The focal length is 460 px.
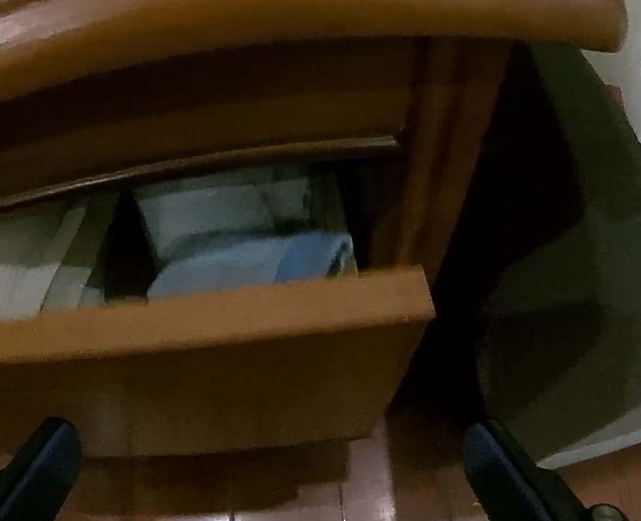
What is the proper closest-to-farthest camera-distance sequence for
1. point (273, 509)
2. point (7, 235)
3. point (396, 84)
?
point (396, 84)
point (7, 235)
point (273, 509)

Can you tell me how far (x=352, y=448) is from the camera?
0.447m

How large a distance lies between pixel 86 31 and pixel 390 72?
7.7 centimetres

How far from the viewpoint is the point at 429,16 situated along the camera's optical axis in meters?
0.071

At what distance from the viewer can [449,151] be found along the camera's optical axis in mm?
138

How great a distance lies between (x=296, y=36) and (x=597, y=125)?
191 mm

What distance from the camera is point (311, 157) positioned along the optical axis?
137 millimetres

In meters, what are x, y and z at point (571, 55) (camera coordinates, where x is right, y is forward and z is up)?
(0.135, 0.199, 0.110)

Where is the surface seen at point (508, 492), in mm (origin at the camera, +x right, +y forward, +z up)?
(40, 80, -46)

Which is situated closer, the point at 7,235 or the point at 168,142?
the point at 168,142

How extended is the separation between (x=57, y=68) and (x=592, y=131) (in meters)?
0.231

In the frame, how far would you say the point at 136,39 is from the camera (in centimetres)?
6.6

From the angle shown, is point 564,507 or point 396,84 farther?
point 396,84

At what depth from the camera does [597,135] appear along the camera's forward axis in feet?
0.642

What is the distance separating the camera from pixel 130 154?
12.4 centimetres

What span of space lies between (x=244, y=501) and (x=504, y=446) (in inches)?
15.58

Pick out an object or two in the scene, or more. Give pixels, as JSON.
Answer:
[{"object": "drawer", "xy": [128, 356]}, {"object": "folded underwear", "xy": [246, 260]}]

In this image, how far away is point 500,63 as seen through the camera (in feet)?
0.360
